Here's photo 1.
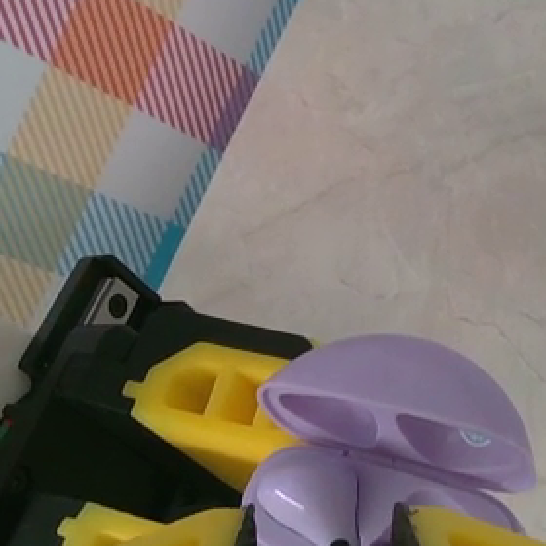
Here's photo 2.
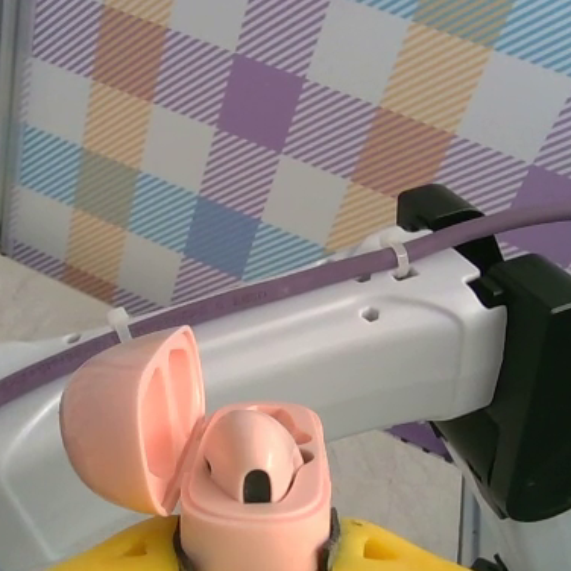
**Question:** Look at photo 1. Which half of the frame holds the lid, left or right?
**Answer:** right

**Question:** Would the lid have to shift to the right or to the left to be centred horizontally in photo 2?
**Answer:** right

